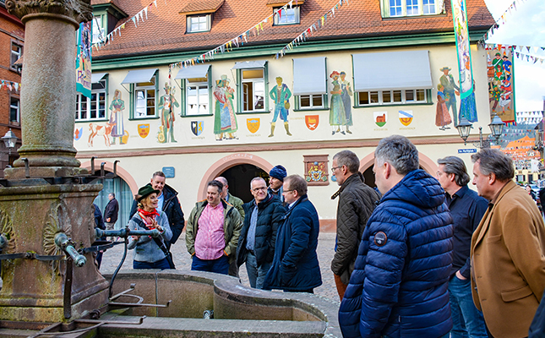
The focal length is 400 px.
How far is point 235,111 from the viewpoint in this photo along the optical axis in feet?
45.3

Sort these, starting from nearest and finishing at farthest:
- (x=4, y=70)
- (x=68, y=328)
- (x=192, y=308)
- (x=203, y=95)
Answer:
(x=68, y=328)
(x=192, y=308)
(x=203, y=95)
(x=4, y=70)

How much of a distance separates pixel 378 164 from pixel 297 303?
1300mm

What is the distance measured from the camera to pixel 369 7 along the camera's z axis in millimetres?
14281

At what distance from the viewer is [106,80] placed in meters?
14.6

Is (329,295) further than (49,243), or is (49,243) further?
(329,295)

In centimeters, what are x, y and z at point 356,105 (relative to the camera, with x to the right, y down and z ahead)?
(277, -209, 1323)

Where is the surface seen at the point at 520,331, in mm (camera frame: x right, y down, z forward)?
(1379, 906, 2250)

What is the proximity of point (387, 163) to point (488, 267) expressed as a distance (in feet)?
3.30

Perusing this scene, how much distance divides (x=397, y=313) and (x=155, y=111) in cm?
1360

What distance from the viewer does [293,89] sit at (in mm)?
13227

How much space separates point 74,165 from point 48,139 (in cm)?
26

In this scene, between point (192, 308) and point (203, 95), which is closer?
point (192, 308)

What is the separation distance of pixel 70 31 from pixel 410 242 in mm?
3013

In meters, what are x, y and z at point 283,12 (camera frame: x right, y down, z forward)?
(0.39, -5.60, 14.42)

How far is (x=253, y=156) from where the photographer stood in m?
13.7

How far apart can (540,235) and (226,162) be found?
12.0 meters

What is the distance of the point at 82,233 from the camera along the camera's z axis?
286cm

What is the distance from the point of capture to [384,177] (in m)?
2.03

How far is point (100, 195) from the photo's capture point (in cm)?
1573

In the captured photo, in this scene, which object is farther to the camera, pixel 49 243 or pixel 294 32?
pixel 294 32

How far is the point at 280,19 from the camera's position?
14.3 m

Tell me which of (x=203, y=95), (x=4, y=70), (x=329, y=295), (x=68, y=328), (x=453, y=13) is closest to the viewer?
(x=68, y=328)
